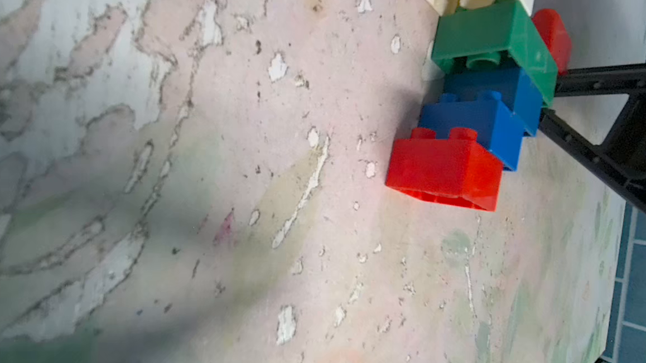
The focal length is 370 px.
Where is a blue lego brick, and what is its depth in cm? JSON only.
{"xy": [481, 114], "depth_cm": 14.5}
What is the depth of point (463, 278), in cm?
21.0
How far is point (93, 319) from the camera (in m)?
0.084
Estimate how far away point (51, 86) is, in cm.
7.6
